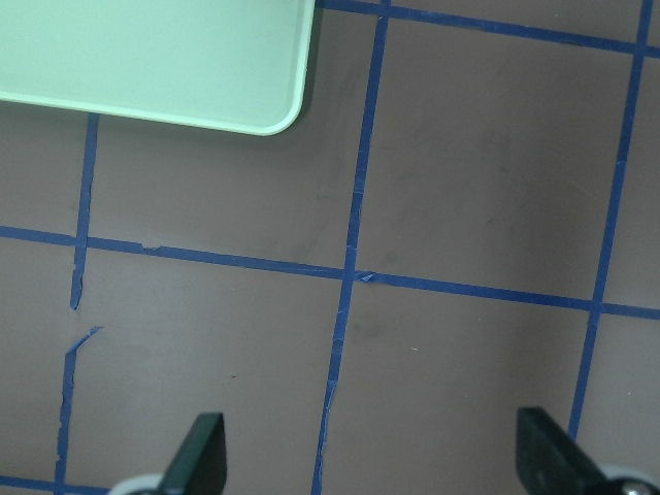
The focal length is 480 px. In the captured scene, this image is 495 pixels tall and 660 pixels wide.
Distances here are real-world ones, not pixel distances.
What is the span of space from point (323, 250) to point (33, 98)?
287 millimetres

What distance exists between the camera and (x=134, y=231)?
1.444ft

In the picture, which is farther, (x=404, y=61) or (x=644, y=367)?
(x=644, y=367)

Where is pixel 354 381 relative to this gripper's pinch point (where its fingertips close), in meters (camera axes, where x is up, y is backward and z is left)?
(-0.070, -0.303, -0.010)

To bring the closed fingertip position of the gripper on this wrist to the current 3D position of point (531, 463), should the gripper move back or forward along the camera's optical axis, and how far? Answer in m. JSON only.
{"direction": "back", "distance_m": 0.026}

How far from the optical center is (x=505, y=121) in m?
0.44

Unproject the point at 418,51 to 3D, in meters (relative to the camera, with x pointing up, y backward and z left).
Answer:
(0.177, -0.428, -0.077)

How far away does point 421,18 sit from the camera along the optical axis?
42.5 centimetres

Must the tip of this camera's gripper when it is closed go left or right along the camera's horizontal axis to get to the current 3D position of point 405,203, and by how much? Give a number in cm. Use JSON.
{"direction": "right", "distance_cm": 5.7}

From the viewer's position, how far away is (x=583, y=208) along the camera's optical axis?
449 mm

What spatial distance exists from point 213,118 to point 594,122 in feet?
1.14

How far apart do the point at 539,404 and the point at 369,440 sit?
171 mm

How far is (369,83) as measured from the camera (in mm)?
430

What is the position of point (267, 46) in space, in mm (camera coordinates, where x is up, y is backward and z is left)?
(179, -423, 56)

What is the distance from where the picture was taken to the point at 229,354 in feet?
1.50

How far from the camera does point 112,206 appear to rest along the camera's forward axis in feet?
1.43

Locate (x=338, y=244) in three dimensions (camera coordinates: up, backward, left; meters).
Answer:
(0.004, -0.447, -0.007)

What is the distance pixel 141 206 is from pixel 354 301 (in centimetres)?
21.5

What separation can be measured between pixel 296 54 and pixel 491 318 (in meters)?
0.30

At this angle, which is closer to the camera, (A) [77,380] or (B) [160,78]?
(B) [160,78]

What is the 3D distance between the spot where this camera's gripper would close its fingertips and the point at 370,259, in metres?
0.29

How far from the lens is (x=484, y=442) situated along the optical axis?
1.556 ft

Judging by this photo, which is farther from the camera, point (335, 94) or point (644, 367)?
point (644, 367)

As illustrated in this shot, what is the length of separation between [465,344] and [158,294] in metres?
0.30

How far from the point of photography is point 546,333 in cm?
46.2
